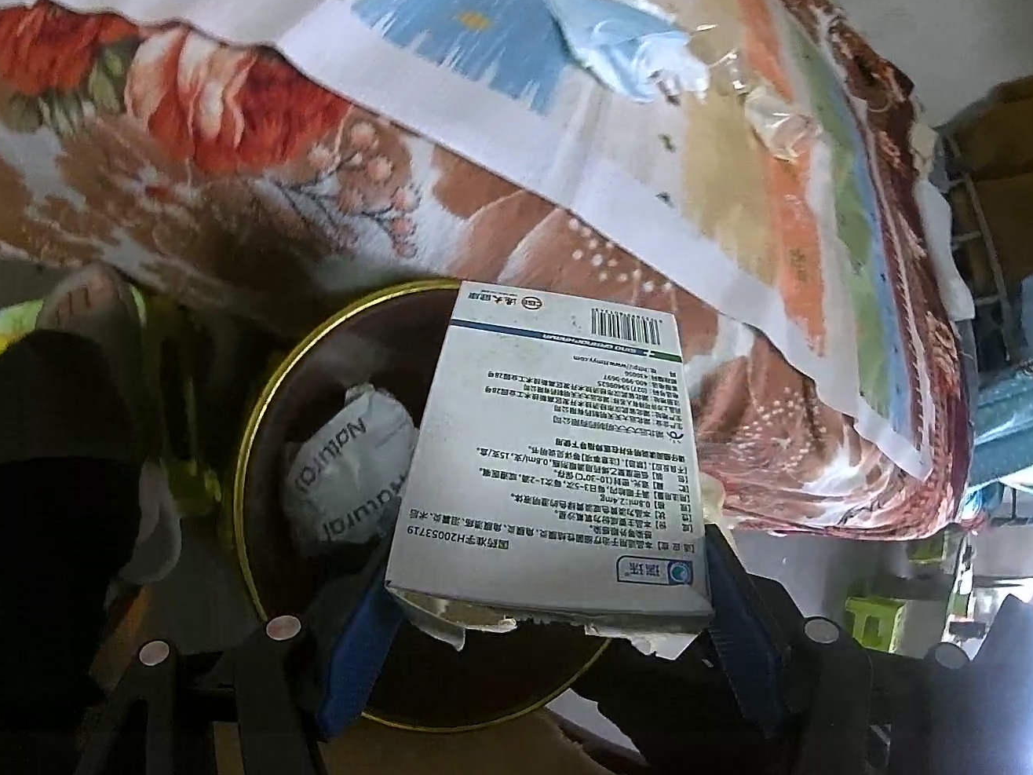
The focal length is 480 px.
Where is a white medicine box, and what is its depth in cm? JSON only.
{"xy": [553, 446], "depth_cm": 11.4}
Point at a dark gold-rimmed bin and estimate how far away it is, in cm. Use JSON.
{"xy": [251, 446], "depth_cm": 17.5}
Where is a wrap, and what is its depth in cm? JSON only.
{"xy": [776, 116], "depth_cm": 36.4}
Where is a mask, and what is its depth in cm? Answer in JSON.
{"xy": [623, 50], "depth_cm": 23.1}
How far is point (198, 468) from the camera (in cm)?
48.1
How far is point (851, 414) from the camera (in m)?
0.396
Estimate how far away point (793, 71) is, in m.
0.514
